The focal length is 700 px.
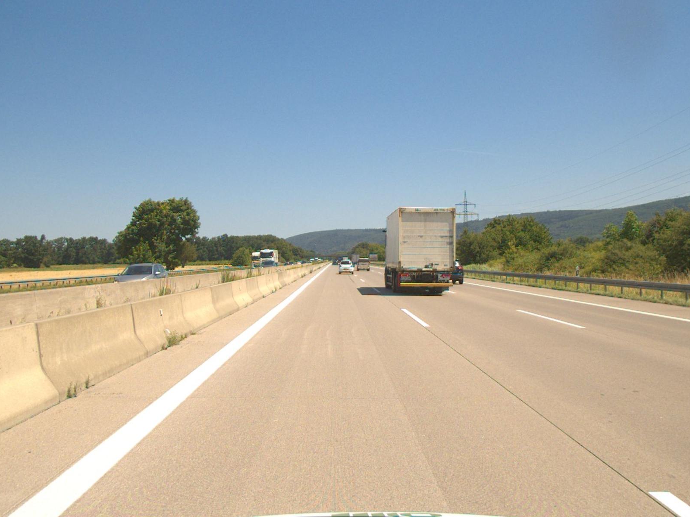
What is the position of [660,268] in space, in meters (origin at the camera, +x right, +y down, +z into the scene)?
(22.78, 0.71, 50.14)

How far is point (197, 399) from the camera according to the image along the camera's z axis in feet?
25.3

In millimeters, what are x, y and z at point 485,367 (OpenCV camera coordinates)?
(2055, 1516, 10182)

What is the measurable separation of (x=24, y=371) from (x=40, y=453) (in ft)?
5.62

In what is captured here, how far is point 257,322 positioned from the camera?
56.6 ft

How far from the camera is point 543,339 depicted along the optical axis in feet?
45.2

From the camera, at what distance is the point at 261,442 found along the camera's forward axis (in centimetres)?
592

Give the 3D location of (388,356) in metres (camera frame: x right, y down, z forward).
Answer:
(0.70, 1.51, 11.24)

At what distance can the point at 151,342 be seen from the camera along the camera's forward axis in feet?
37.3

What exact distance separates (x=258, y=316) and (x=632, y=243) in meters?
43.6

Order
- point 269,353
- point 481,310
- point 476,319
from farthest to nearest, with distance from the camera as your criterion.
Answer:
point 481,310 > point 476,319 > point 269,353

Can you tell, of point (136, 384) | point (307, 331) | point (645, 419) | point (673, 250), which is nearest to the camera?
point (645, 419)

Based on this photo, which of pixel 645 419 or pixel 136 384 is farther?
pixel 136 384

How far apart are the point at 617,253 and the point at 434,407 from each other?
51189 millimetres

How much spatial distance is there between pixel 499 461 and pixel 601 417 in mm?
2092

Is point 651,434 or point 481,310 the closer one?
point 651,434

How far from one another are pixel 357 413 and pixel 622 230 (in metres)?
52.7

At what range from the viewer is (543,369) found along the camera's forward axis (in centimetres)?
995

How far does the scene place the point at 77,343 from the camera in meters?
8.53

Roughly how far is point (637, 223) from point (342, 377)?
52.7 m

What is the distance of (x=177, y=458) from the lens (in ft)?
18.0

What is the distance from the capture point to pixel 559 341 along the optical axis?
1337 centimetres

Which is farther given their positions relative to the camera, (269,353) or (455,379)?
(269,353)
